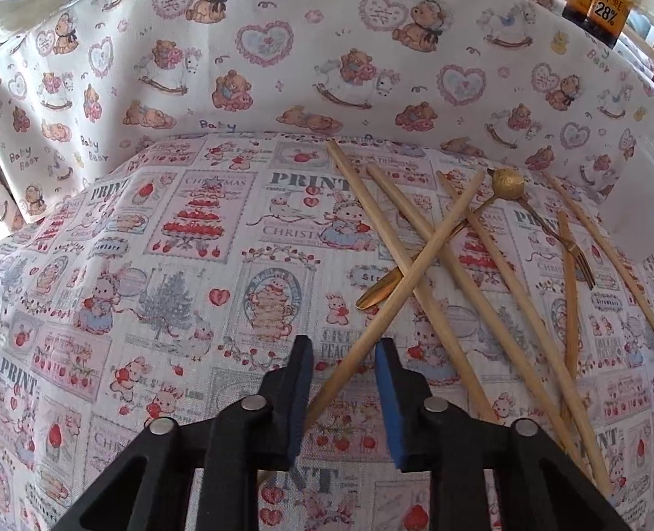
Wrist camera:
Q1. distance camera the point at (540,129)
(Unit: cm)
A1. 19.1 cm

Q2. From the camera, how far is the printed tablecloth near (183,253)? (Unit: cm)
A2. 15.7 cm

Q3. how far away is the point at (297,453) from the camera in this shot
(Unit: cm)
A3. 6.9 cm

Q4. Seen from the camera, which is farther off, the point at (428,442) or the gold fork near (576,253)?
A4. the gold fork near (576,253)

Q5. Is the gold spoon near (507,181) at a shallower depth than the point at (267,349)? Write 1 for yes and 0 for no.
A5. 0

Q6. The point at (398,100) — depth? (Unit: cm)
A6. 18.6 cm

